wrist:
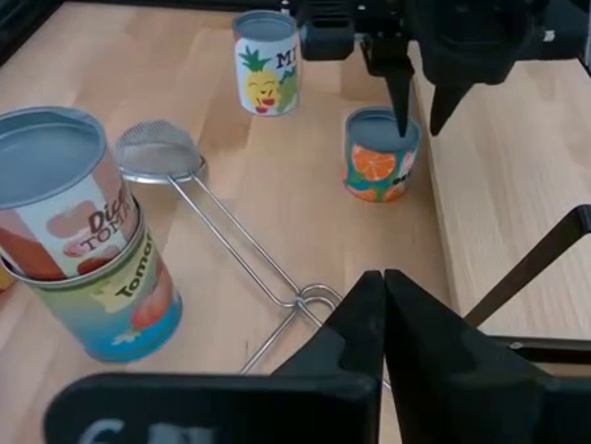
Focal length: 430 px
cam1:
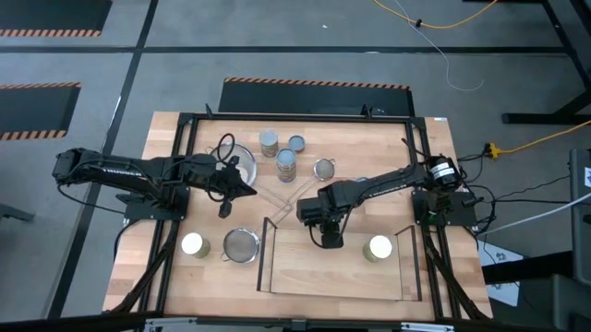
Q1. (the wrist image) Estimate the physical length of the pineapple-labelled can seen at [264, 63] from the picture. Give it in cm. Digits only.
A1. 10.3

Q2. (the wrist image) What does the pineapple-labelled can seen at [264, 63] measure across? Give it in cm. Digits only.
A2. 5.9

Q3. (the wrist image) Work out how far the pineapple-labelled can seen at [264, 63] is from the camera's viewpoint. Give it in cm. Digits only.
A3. 40.8

